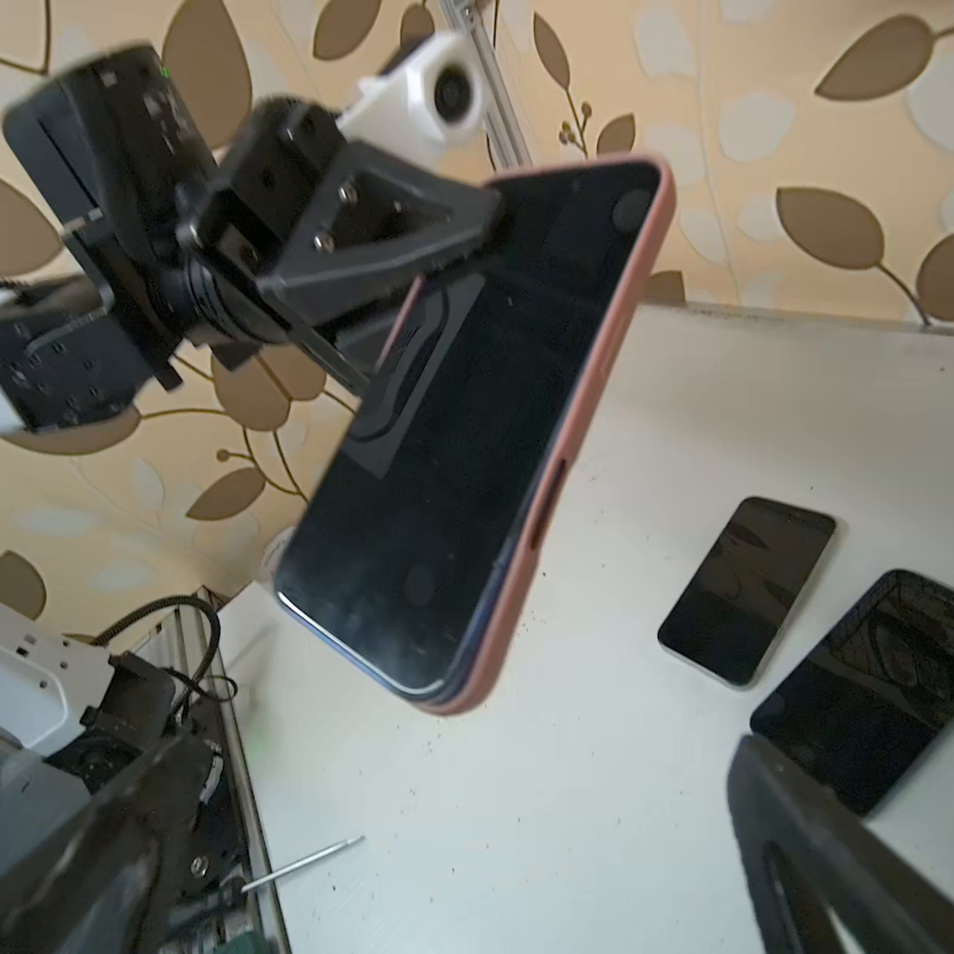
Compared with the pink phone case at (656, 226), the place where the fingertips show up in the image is lower.
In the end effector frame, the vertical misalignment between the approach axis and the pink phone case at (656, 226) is 7.7cm up.
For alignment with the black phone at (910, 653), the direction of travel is right.
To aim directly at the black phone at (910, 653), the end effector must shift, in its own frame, down.
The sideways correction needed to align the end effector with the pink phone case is 5.2cm to the right.
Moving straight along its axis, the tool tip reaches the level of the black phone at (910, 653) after 17.3cm.
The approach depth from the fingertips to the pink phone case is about 8.5cm.
